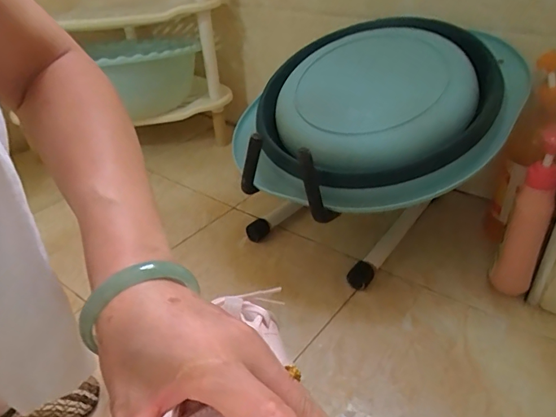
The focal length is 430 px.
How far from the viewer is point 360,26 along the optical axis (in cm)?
69.4

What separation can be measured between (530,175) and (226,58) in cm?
74.8

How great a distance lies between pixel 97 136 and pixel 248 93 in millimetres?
778

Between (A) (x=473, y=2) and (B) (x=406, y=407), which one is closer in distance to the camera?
(B) (x=406, y=407)

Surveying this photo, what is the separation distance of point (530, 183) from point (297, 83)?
1.122 feet

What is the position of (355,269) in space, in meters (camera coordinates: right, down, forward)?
(0.112, 0.088, 0.613)

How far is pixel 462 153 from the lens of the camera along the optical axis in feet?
1.64

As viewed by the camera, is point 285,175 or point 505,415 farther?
point 285,175

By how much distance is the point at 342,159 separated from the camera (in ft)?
1.78

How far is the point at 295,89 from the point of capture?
61.9 cm

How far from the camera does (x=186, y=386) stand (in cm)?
18.3

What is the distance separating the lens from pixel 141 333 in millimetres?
203

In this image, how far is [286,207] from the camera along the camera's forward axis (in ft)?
2.51

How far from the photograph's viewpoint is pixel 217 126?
40.30 inches

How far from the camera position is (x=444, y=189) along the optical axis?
0.50 m

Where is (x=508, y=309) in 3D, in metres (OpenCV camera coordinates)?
(0.308, 0.135, 0.556)

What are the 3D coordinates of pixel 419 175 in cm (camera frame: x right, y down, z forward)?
(16.6, -3.8, 50.0)

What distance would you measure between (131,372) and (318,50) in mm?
587

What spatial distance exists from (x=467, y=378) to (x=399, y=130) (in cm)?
30.5

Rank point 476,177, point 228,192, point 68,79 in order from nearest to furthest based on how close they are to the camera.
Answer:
1. point 68,79
2. point 476,177
3. point 228,192

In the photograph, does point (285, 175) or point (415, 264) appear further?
point (415, 264)

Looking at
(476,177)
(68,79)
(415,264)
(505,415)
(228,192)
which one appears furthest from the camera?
(228,192)

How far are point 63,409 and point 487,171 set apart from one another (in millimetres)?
721
